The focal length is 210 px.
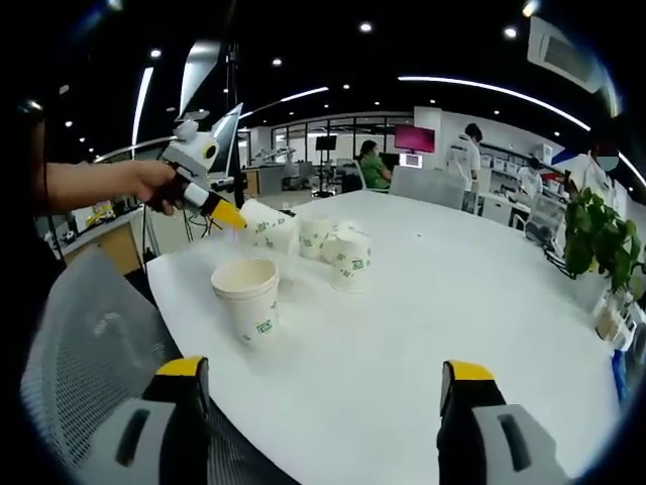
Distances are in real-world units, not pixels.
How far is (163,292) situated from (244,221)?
0.203 meters

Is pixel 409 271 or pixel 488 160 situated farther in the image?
pixel 488 160

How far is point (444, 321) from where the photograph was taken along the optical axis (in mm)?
240

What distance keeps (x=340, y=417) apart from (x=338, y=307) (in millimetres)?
147

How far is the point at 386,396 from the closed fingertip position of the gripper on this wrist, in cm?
10.1

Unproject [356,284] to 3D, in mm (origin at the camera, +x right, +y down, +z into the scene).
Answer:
(48, 48, 314)

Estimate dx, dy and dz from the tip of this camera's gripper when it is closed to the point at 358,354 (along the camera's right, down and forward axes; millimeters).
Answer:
(25, 55, 82)

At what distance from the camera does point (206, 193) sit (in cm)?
23.0

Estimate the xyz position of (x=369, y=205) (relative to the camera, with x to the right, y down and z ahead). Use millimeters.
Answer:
(148, -153, 673)

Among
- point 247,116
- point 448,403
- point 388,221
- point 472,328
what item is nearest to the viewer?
point 448,403

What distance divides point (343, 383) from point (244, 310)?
120 mm

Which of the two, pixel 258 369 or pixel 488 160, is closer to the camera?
pixel 258 369

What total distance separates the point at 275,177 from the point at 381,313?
395.8 centimetres

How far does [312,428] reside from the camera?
0.137 metres

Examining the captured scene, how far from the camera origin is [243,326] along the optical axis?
20.2cm

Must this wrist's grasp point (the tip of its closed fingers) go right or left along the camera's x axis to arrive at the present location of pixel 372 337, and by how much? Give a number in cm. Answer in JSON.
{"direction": "right", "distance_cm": 4.4}

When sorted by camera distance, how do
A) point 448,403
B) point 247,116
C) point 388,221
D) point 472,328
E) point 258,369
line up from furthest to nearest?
1. point 247,116
2. point 388,221
3. point 472,328
4. point 258,369
5. point 448,403

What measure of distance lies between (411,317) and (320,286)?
0.451 ft

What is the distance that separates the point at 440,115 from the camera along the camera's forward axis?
2983 mm

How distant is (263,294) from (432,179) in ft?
3.720

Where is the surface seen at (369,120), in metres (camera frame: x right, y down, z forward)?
(0.986, -2.878, 3.935)

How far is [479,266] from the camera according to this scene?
0.348 meters

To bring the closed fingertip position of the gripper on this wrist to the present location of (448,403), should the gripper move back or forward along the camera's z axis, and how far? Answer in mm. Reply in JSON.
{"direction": "back", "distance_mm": 65}

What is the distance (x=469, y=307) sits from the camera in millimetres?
256

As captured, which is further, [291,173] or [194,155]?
[291,173]

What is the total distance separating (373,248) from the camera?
1.353 feet

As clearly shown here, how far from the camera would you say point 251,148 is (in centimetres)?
430.3
